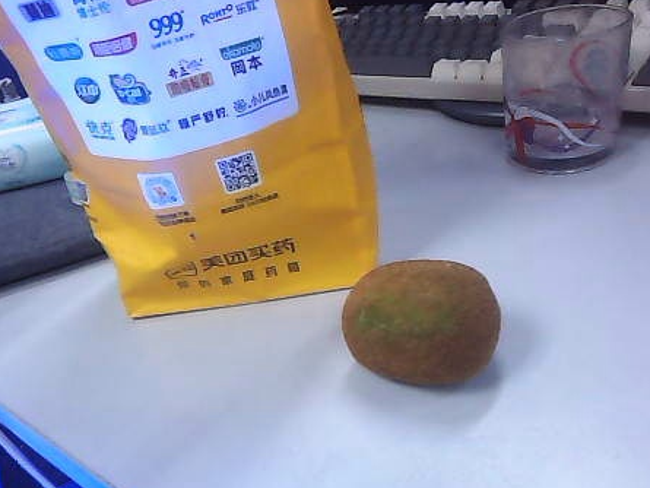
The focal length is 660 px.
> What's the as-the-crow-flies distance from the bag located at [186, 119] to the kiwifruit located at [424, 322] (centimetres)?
approx 14.3 centimeters
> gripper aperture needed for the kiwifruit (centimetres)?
Around 7.1 centimeters across.
